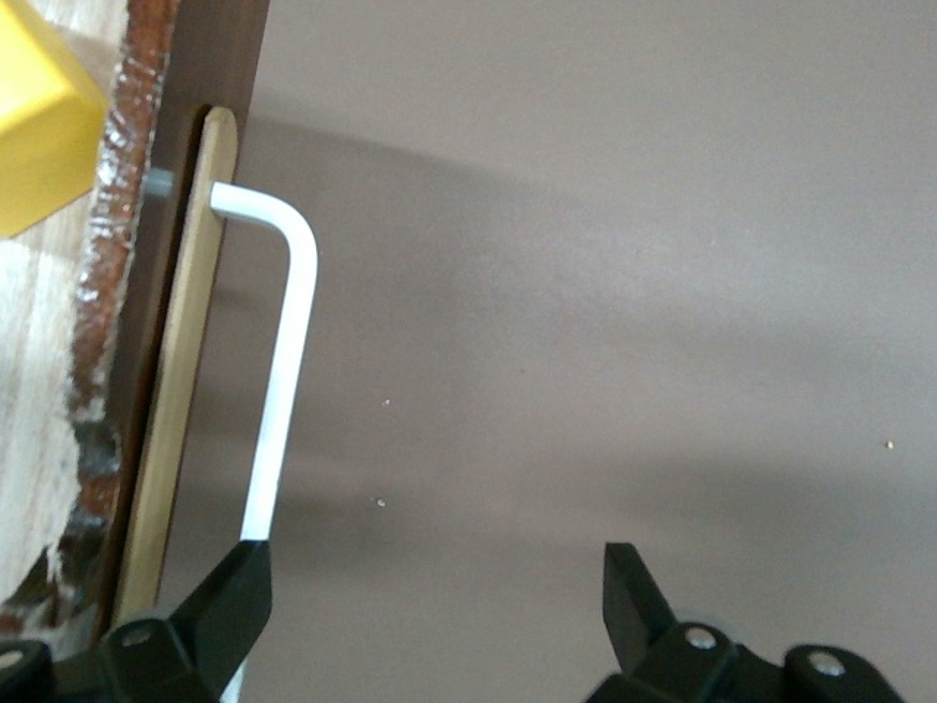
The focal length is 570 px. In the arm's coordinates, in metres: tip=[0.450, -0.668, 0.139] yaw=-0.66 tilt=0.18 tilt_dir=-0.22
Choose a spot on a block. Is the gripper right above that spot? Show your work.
Block: pixel (37, 132)
Going straight down, the gripper lands at: (411, 469)
Gap right in the picture ≈ -0.096 m
Gap up in the picture ≈ 0.118 m
Picture right, in the arm's axes = (cos(yaw), sin(yaw)) = (cos(-0.66), sin(-0.66)) = (0.790, -0.613)
Picture up, in the arm's axes = (-sin(yaw), cos(yaw)) = (0.613, 0.790)
Move = gap right × picture right + gap up × picture up = -0.096 × (0.790, -0.613) + 0.118 × (0.613, 0.790) = (-0.004, 0.152) m
New position = tip + move = (0.450, -0.668) + (-0.004, 0.152) = (0.446, -0.516) m
Length of the move = √((-0.004)² + 0.152²) = 0.152 m
Lined up (within 0.02 m)? 0.152 ≥ 0.02, so no
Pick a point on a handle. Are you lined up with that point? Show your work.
Handle: pixel (286, 366)
Going straight down, the gripper lands at: (411, 469)
Gap right in the picture ≈ -0.041 m
Gap up in the picture ≈ 0.061 m
Picture right, in the arm's axes = (cos(yaw), sin(yaw)) = (cos(-0.66), sin(-0.66)) = (0.790, -0.613)
Picture up, in the arm's axes = (-sin(yaw), cos(yaw)) = (0.613, 0.790)
Move = gap right × picture right + gap up × picture up = -0.041 × (0.790, -0.613) + 0.061 × (0.613, 0.790) = (0.005, 0.073) m
New position = tip + move = (0.450, -0.668) + (0.005, 0.073) = (0.455, -0.595) m
Length of the move = √(0.005² + 0.073²) = 0.073 m
Lined up (within 0.02 m)? 0.073 ≥ 0.02, so no
